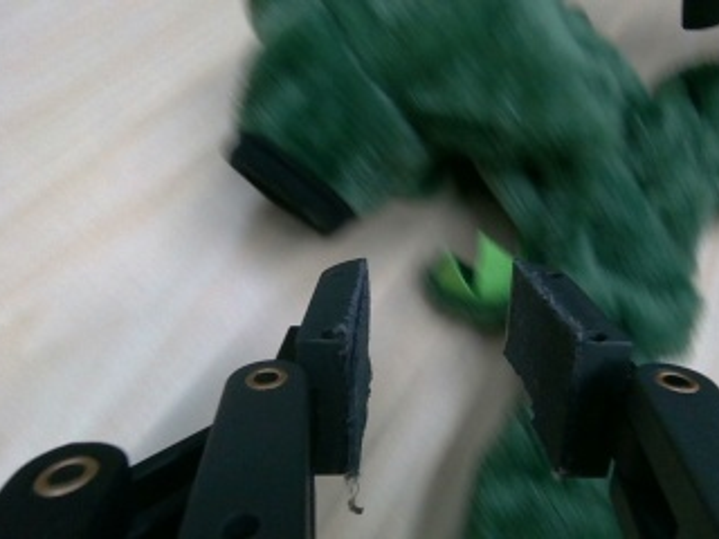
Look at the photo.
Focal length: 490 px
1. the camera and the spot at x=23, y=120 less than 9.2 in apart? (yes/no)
Yes.
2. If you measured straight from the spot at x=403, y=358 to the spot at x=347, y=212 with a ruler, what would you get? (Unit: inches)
They're about 2.0 in apart.
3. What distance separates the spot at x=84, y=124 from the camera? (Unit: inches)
About 7.4 in from the camera.
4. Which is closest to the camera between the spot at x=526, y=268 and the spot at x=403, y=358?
It's the spot at x=526, y=268.
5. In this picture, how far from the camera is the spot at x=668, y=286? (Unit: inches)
6.0 in.
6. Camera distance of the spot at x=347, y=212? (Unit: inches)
Close to 6.0 in.
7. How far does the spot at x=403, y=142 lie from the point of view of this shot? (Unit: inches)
That's 5.7 in.
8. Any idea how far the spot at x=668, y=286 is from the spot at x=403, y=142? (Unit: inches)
I get 3.9 in.
